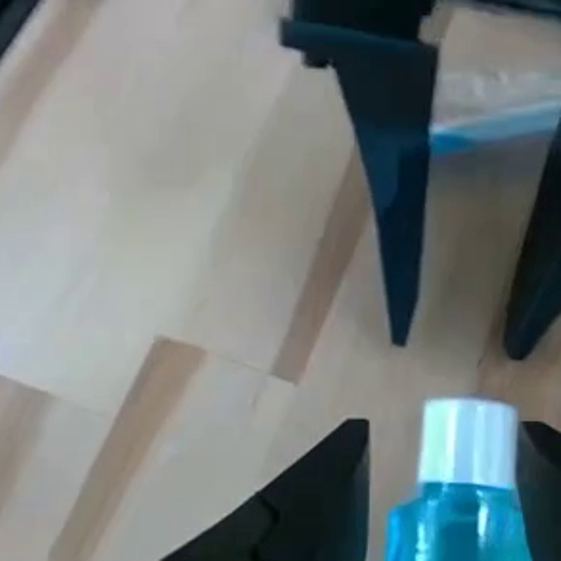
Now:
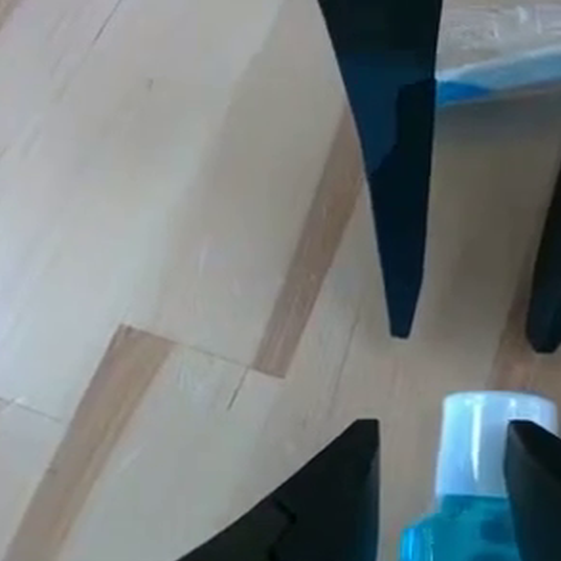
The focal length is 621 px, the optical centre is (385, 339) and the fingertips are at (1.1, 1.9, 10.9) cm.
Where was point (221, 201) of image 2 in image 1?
[245, 230]
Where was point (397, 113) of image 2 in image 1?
[399, 168]
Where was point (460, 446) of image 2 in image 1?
[438, 443]
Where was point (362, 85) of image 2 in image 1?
[372, 143]
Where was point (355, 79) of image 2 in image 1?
[366, 138]
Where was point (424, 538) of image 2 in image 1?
[409, 513]
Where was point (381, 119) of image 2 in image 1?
[387, 172]
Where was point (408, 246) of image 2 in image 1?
[406, 272]
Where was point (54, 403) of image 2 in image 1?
[101, 402]
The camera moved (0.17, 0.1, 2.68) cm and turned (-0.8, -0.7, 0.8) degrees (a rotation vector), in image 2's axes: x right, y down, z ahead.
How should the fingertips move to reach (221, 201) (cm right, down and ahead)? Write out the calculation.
Match in image 1: (245, 230)
Lens distortion: small
Without the rotation = (245, 230) rotated by (0.8, 0.7, -0.8) degrees = (251, 223)
Parallax in x = 251 - 221 = 30 px
Pixels from centre = 251 - 385 = -134 px
Depth = (focal length * move right - pixels from centre * move ahead) / parallax = (621 * 0.17 - (-134) * 2.68) / 30 = (105.57 - (-359.12)) / 30 = 464.69 / 30 = 15.5 cm
Right of the camera = (x - centre x) * depth / focal length = (221 - 385) * 15.5 / 621 = -4.1 cm
Down from the camera = (y - centre y) * depth / focal length = (201 - 339) * 15.5 / 621 = -3.4 cm
From the fingertips = (right, down, depth) - fingertips = (-4.1, -3.4, 15.5) - (1.1, 1.9, 10.9) = (-5.2, -5.3, 4.6) cm
Between the fingers? no
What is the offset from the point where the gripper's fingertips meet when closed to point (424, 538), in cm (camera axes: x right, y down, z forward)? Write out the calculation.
Match in image 1: (409, 513)
Lens distortion: small
Without the rotation = (409, 513) rotated by (0.8, 0.7, -0.8) degrees = (419, 503)
Parallax in y = 503 - 538 = -35 px
Pixels from centre = 503 - 339 = 164 px
Depth = (focal length * move down - pixels from centre * move ahead) / parallax = (621 * 0.1 - 164 * 2.68) / (-35) = (62.1 - 439.52) / (-35) = -377.42 / (-35) = 10.8 cm
Right of the camera = (x - centre x) * depth / focal length = (424 - 385) * 10.8 / 621 = 0.7 cm
Down from the camera = (y - centre y) * depth / focal length = (538 - 339) * 10.8 / 621 = 3.5 cm
From the fingertips = (right, down, depth) - fingertips = (0.7, 3.5, 10.8) - (1.1, 1.9, 10.9) = (-0.4, 1.6, -0.1) cm
Between the fingers? maybe
